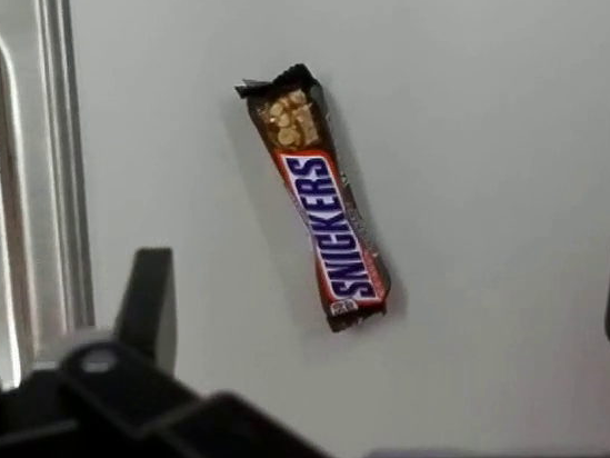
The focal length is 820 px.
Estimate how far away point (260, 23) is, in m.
0.367
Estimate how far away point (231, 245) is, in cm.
39.8
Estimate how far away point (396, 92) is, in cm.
37.4
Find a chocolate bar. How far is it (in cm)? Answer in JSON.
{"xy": [283, 99], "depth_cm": 36.6}
